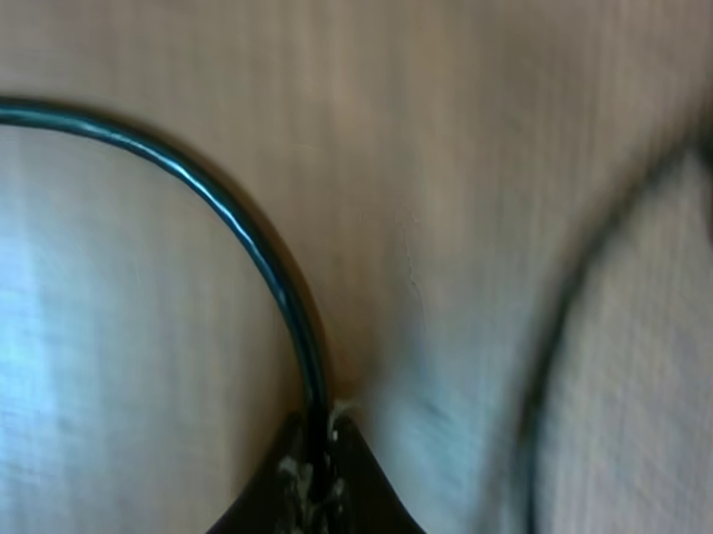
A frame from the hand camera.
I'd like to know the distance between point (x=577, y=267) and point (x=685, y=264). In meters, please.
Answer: 0.027
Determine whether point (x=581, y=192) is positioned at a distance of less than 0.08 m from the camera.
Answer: nope
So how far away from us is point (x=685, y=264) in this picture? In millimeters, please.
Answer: 109
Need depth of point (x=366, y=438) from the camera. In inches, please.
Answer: 3.9
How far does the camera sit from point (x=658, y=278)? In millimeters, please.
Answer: 109
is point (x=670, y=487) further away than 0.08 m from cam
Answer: yep
